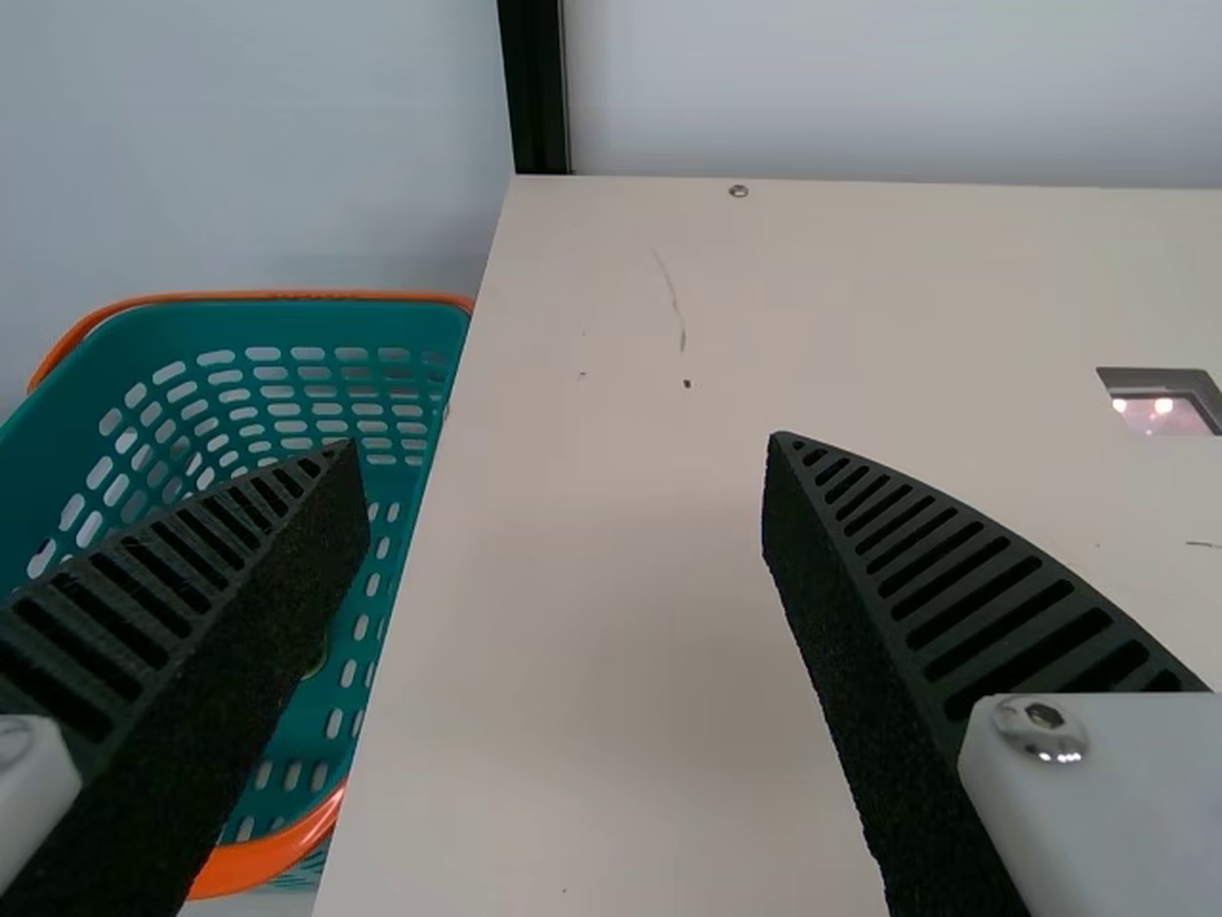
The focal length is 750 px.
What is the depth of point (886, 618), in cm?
8.8
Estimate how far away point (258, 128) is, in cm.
56.2
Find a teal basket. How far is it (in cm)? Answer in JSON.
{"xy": [193, 392], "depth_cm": 56.7}
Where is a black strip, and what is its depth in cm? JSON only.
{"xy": [531, 37], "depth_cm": 47.1}
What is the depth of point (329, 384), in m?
0.576
